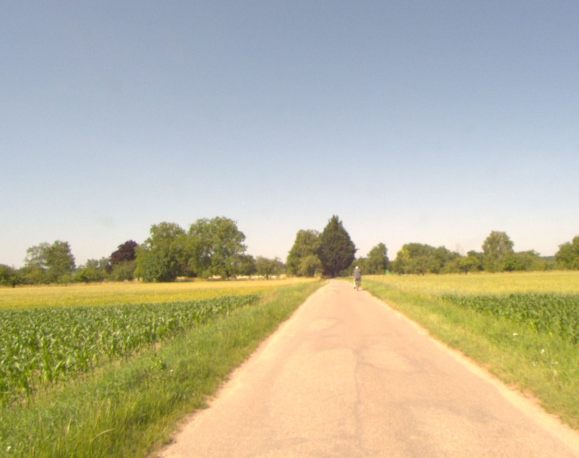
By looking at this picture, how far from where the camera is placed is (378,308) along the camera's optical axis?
18818mm

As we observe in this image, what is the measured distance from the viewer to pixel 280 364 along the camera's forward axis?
826cm

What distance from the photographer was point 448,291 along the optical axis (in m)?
26.9

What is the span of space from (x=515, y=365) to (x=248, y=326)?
676 centimetres

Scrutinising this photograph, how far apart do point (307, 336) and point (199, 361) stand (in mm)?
4211

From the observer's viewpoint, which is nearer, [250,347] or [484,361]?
[484,361]

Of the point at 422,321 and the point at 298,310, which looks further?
the point at 298,310

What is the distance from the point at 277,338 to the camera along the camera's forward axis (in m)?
11.5

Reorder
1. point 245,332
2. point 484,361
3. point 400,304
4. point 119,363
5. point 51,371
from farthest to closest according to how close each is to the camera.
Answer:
point 400,304
point 245,332
point 119,363
point 51,371
point 484,361

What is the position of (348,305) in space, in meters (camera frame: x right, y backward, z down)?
(2.70, -20.67, 3.38)

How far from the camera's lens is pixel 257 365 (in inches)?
325

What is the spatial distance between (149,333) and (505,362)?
748 centimetres

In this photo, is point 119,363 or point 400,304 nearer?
point 119,363

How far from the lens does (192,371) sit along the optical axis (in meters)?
6.70

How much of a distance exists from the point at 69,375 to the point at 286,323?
789 centimetres

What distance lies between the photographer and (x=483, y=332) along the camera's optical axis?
9672 mm

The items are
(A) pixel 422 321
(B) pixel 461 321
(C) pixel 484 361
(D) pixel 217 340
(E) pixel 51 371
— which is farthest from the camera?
(A) pixel 422 321

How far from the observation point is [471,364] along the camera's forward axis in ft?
23.8

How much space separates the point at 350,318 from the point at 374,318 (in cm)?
80

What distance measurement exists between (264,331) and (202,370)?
4.90 metres

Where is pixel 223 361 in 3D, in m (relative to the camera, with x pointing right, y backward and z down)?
(-1.05, -7.97, 2.22)

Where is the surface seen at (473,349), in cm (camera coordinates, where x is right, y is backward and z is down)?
(337, -815, 218)

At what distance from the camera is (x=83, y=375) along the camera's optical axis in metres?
7.88
